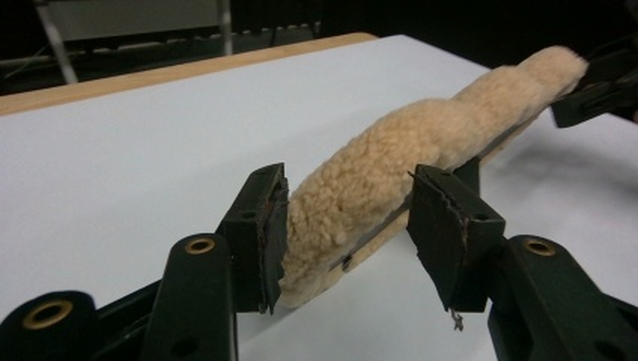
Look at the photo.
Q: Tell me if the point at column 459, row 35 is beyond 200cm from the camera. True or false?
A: False.
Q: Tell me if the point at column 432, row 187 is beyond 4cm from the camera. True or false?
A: True.
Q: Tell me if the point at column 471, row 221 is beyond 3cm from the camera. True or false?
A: True.
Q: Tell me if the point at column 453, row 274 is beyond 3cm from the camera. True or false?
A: True.
